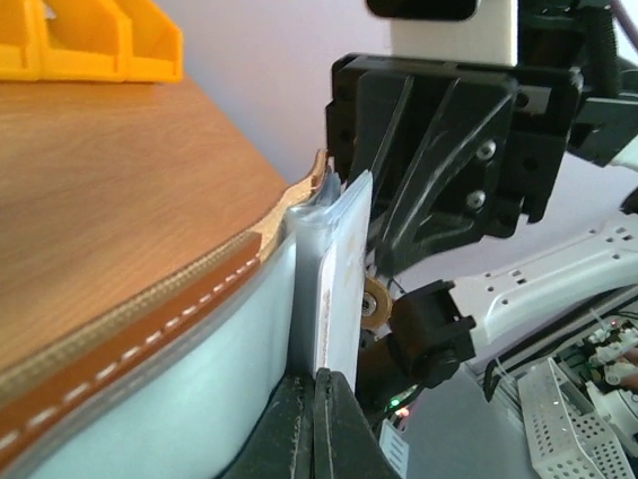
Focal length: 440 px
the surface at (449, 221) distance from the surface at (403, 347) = 0.300 m.
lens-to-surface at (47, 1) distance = 0.501 m.
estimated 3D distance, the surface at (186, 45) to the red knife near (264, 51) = No red knife in view.
